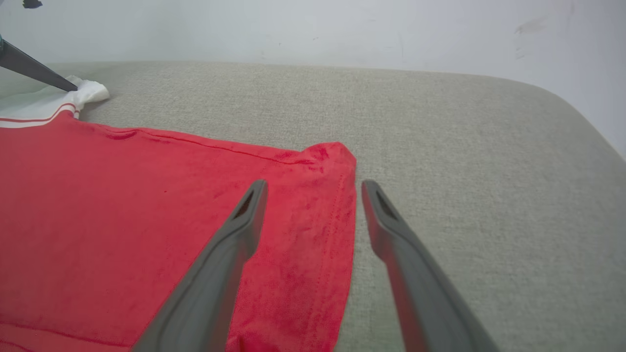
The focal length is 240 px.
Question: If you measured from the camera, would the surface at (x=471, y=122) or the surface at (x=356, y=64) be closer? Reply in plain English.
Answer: It's the surface at (x=471, y=122).

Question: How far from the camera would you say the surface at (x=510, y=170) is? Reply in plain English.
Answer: Somewhere near 19.3 centimetres.

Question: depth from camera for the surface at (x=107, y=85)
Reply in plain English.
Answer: Approximately 29.9 centimetres.

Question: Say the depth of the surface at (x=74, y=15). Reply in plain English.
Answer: Roughly 47.2 centimetres from the viewpoint.

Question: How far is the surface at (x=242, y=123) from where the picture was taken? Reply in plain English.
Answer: It's 22.9 centimetres away.

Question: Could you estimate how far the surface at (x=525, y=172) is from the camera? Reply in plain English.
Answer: 19.2 centimetres or so.

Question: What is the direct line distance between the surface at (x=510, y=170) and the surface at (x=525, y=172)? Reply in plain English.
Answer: 1.2 centimetres or so.

